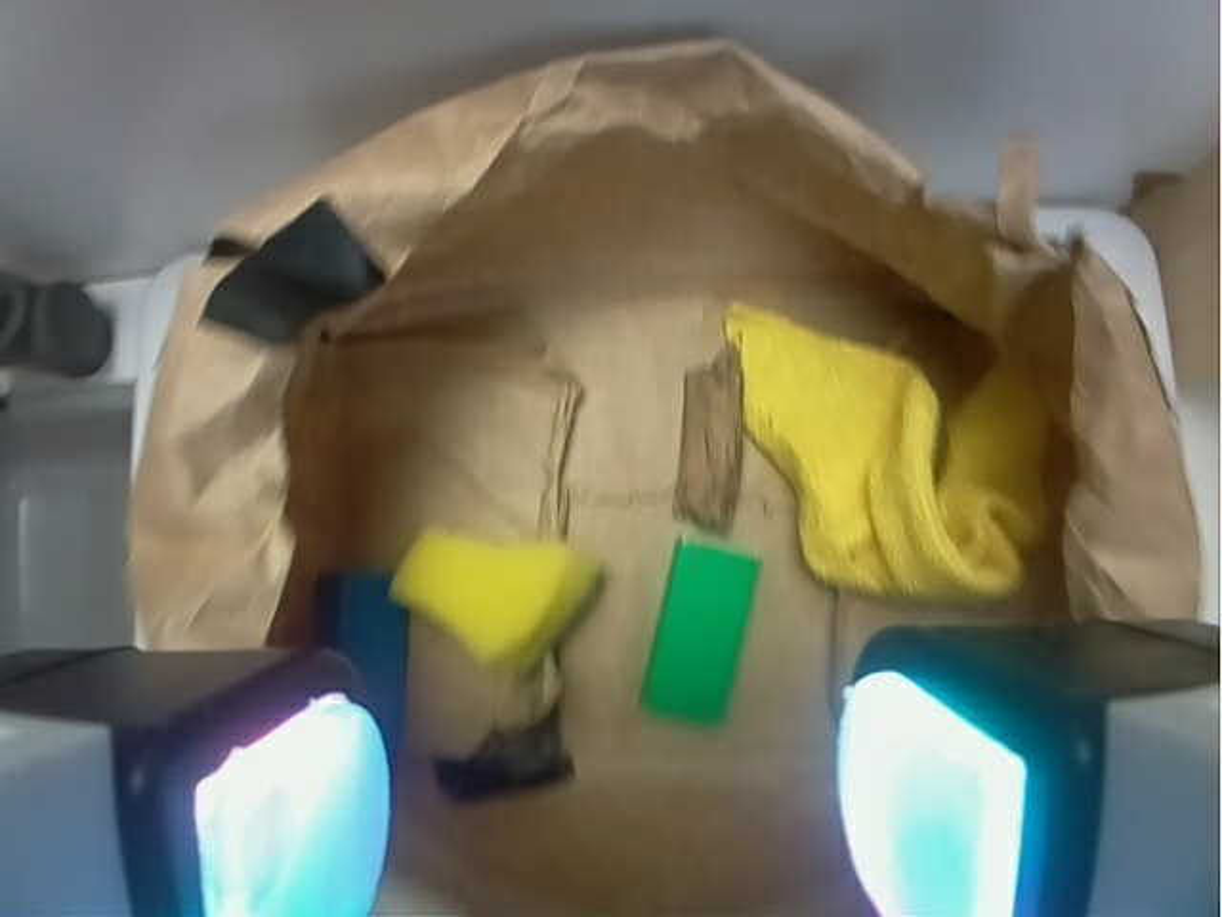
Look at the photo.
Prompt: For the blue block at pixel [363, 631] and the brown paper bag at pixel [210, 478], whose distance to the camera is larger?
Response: blue block

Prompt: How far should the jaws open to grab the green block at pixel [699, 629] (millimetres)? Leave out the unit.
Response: 31

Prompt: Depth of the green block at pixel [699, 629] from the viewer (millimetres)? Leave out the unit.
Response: 221

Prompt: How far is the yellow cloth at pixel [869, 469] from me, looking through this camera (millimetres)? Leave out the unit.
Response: 209

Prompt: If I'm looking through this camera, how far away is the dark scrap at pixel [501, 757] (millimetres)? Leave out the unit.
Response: 218

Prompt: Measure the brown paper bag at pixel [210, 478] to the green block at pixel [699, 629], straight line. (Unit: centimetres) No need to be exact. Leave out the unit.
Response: 16

